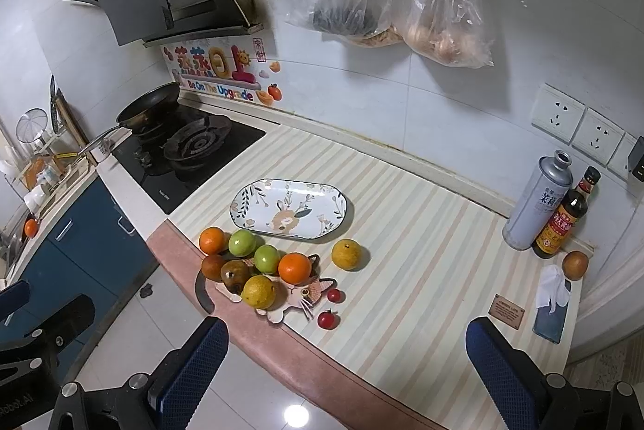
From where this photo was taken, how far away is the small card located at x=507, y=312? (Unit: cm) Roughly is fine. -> 49 cm
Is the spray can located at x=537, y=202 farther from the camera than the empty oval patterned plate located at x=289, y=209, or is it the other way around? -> the empty oval patterned plate
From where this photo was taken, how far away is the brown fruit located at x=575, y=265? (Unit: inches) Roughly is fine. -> 19 in
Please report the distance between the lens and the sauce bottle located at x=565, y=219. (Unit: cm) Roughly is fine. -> 45 cm
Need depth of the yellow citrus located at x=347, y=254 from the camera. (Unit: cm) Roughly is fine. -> 53 cm
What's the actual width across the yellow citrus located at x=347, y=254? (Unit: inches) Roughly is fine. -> 2 in
